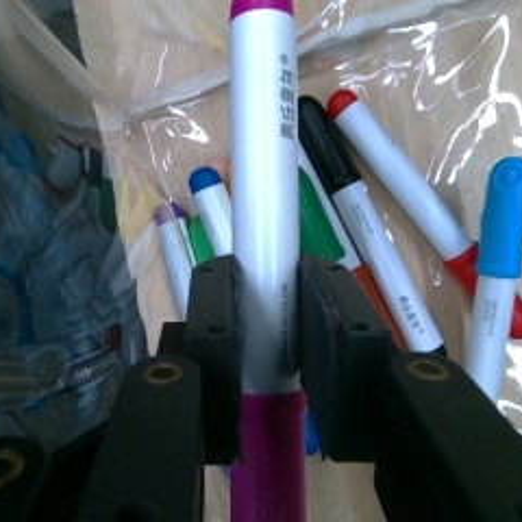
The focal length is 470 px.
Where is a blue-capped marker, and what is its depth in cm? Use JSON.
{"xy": [510, 192], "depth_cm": 18.2}
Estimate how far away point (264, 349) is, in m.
0.100
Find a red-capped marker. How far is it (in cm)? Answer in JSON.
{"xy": [349, 112], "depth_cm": 20.9}
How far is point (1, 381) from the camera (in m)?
0.214
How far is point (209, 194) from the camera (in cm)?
21.7
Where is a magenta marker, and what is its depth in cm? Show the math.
Position in the image: (268, 473)
Edges: (238, 261), (296, 261)
Span in pixels = 296 - 238 = 58 px
True span: about 1.3 cm
Distance from the camera = focal length * true span / span in pixels = 470 * 1.3 / 58 = 10.5 cm
